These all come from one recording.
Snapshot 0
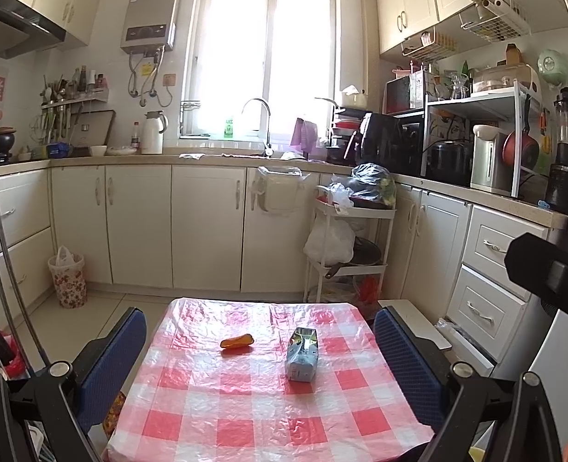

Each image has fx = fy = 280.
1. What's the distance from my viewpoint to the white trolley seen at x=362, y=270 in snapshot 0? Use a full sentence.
The image puts the white trolley seen at x=362, y=270 in snapshot 0 at a depth of 4.3 ft.
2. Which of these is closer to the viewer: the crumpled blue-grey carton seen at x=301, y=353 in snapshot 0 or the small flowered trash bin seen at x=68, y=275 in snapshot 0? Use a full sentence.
Out of the crumpled blue-grey carton seen at x=301, y=353 in snapshot 0 and the small flowered trash bin seen at x=68, y=275 in snapshot 0, closest to the camera is the crumpled blue-grey carton.
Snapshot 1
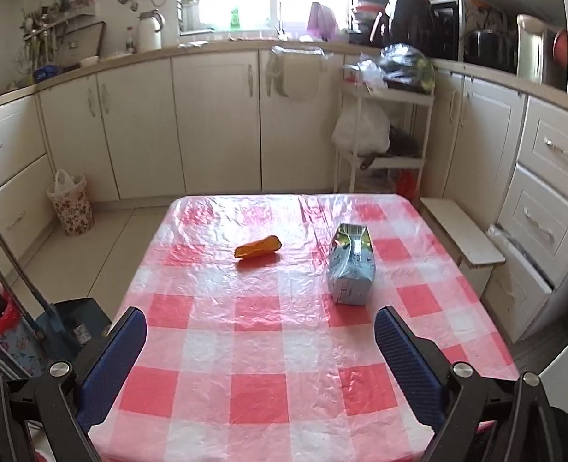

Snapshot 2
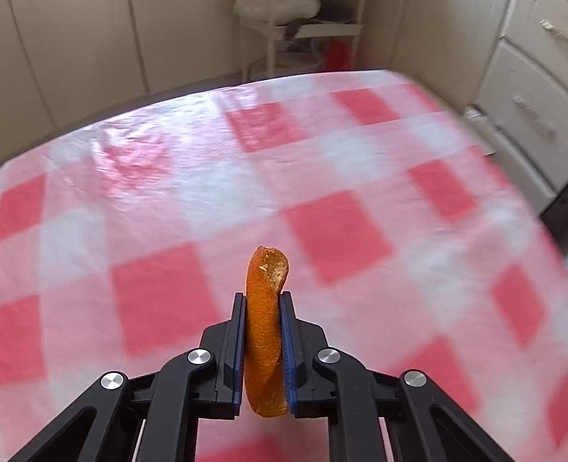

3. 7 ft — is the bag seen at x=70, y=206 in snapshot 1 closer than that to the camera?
yes
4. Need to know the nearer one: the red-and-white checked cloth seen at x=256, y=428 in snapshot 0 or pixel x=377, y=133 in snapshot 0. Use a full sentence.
In the comparison between the red-and-white checked cloth seen at x=256, y=428 in snapshot 0 and pixel x=377, y=133 in snapshot 0, the closer to the camera is the red-and-white checked cloth seen at x=256, y=428 in snapshot 0.
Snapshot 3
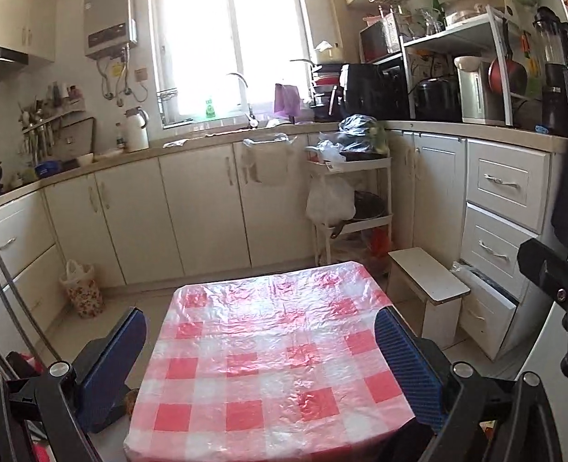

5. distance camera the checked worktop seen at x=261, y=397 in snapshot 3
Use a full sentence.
The checked worktop seen at x=261, y=397 in snapshot 3 appears at a camera distance of 1.3 ft.
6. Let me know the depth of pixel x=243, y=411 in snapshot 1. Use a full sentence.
From where the picture was taken, pixel x=243, y=411 in snapshot 1 is about 0.7 ft away.
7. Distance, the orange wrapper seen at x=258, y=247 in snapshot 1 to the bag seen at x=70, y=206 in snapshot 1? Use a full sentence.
The segment joining the orange wrapper seen at x=258, y=247 in snapshot 1 and the bag seen at x=70, y=206 in snapshot 1 has a length of 3.8 ft.
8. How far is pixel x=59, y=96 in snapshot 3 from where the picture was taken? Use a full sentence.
Looking through the camera, pixel x=59, y=96 in snapshot 3 is about 4.4 ft away.
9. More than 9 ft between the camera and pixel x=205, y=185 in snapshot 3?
no
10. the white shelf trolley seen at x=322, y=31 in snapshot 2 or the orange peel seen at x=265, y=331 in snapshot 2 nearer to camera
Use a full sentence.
Of the white shelf trolley seen at x=322, y=31 in snapshot 2 and the orange peel seen at x=265, y=331 in snapshot 2, the lower depth value goes to the orange peel.
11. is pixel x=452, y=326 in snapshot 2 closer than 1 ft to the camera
yes
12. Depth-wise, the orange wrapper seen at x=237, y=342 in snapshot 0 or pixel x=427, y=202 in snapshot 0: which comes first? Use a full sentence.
Between pixel x=427, y=202 in snapshot 0 and the orange wrapper seen at x=237, y=342 in snapshot 0, the nearer to the camera turns out to be the orange wrapper seen at x=237, y=342 in snapshot 0.
